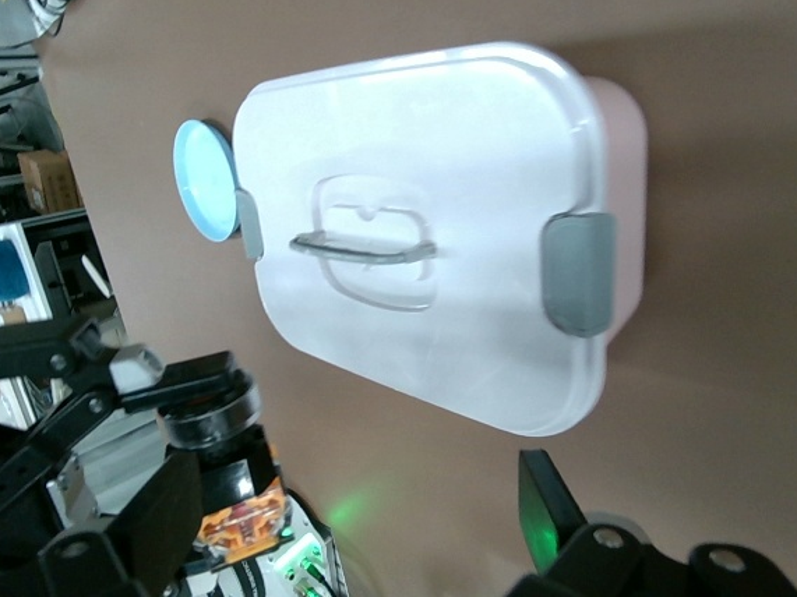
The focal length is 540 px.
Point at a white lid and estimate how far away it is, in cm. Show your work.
Pixel: (422, 172)
Opposite edges: (408, 56), (451, 409)
Apparent size = √((451 − 408)² + (409 − 56)²) = 356 px
Physical size ≈ 23.7 cm
Depth = focal length × physical size / apparent size = 540 × 23.7 / 356 = 35.9 cm
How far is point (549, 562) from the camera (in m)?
0.117
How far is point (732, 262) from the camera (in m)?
0.367
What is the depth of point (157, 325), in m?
1.227
